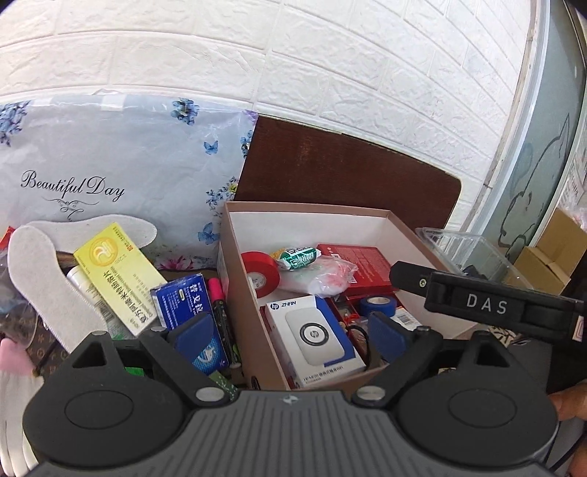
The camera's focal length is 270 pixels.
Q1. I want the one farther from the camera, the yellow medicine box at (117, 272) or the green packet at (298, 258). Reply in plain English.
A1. It would be the green packet.

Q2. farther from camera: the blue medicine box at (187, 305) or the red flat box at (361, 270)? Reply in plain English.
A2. Probably the red flat box.

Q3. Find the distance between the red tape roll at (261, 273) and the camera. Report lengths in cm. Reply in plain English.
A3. 35.8 cm, roughly.

